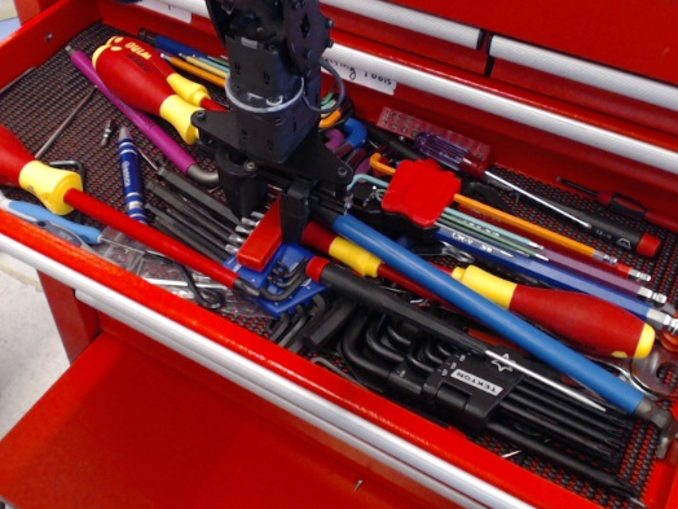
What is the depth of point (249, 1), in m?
0.314
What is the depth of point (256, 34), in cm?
36.4
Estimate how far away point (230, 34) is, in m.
0.366
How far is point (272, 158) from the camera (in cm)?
41.7
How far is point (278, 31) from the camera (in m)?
0.366
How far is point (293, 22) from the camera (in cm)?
34.6
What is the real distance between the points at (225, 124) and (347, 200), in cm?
8.0
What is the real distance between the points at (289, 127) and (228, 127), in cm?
4.5
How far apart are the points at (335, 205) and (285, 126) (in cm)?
5.4
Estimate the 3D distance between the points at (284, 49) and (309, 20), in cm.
1.8
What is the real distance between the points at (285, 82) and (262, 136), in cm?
3.7
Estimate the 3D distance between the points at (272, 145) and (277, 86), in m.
0.041
